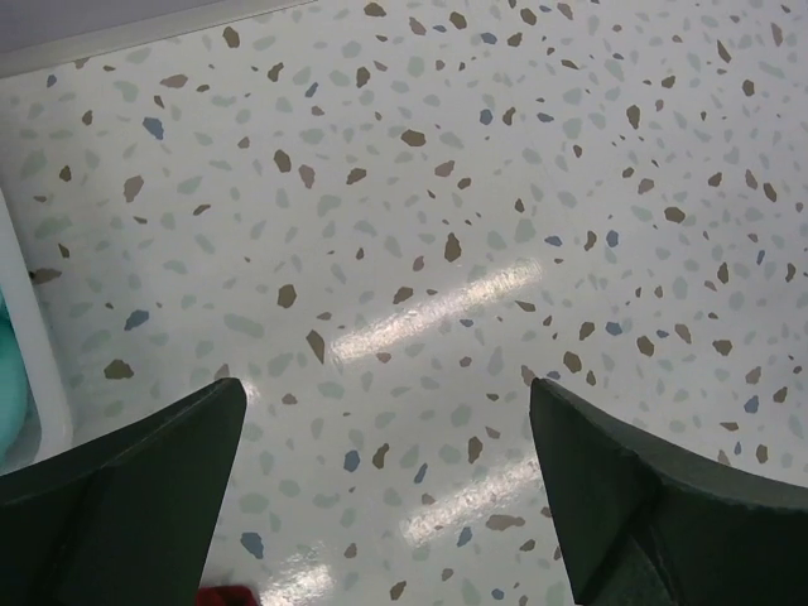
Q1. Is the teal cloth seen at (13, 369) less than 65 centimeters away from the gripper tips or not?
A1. Yes.

